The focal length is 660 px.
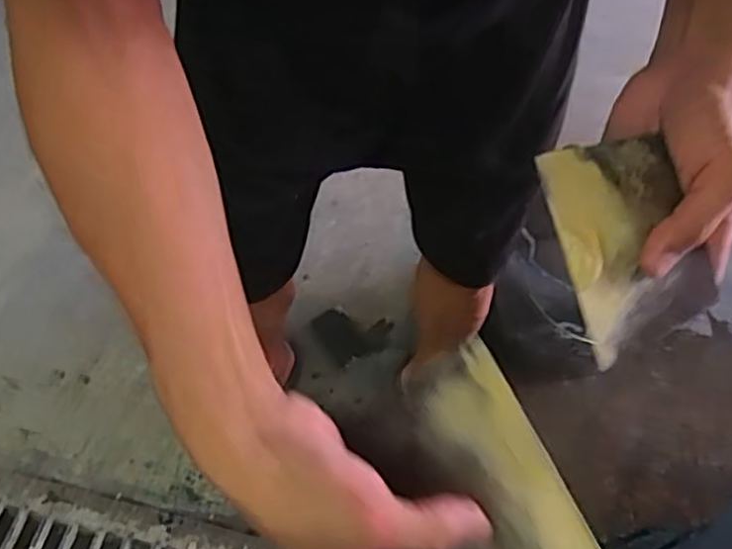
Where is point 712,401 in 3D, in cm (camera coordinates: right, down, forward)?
(59.2, 21.5, 120.4)

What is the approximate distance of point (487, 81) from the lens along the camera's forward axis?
0.586 m

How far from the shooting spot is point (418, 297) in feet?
3.036

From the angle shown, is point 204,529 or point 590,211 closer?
point 590,211

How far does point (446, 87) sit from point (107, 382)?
87.6 cm

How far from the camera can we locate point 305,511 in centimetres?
30.4

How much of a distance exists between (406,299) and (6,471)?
775 millimetres

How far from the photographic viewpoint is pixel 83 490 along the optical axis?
1101 millimetres

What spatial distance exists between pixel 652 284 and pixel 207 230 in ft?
0.816

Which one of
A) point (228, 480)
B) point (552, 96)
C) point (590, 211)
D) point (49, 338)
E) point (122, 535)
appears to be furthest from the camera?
point (49, 338)

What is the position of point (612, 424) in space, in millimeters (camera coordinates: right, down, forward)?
(421, 256, 1194)

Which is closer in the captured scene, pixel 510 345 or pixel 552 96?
pixel 552 96

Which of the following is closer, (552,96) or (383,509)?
(383,509)

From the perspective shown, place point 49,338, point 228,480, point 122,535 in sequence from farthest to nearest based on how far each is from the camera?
point 49,338 > point 122,535 > point 228,480

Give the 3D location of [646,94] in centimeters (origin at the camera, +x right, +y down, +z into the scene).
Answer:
(16.7, -10.8, 40.6)

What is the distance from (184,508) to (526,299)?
0.655 meters

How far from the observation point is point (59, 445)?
113.4 cm

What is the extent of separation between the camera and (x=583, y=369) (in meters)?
1.191

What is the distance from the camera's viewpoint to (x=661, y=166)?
1.282ft

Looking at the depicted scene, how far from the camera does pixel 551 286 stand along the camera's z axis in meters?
1.045

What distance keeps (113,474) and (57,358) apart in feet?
0.791

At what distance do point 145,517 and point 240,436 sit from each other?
0.886m

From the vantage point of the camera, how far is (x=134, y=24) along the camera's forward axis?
1.025 ft
